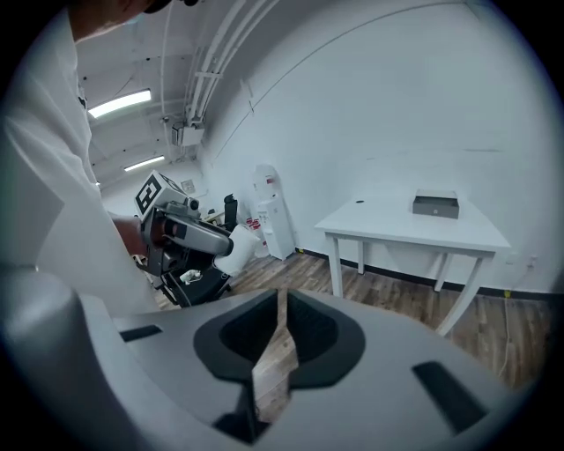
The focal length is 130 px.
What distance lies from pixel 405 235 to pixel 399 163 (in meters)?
0.638

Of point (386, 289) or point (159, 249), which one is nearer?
point (159, 249)

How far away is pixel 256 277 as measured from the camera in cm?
165.6

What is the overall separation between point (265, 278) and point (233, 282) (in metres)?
0.460

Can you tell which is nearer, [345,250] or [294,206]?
[345,250]

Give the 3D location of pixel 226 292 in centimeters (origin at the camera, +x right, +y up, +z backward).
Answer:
(-70.5, -86.2, -149.0)

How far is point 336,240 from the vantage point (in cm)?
72.8

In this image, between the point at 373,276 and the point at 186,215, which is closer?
the point at 186,215

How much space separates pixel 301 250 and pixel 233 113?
2.402m

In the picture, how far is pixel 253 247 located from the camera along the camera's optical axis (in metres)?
0.182

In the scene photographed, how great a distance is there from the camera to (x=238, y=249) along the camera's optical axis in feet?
0.561

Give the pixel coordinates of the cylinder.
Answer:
(236, 249)

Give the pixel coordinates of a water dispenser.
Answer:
(269, 210)

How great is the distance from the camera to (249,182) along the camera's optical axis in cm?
214.9

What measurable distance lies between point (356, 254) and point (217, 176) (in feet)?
11.227

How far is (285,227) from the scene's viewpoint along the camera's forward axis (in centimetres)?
180.7

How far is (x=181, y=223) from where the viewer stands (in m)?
0.158

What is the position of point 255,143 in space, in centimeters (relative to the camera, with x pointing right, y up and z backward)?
(-37.9, 112.3, -166.6)

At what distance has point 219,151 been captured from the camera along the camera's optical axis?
2.515m
